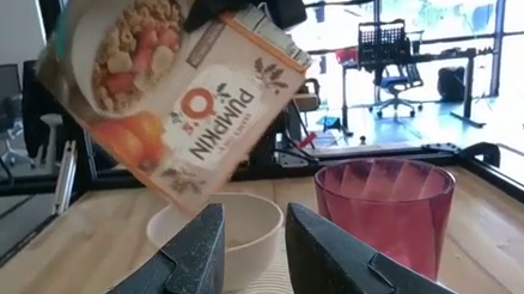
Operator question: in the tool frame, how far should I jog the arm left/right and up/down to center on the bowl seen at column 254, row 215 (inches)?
It's 0.7 inches to the right and 6.9 inches down in the gripper's frame.
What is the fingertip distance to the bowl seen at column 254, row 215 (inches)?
Distance is 14.7 inches.
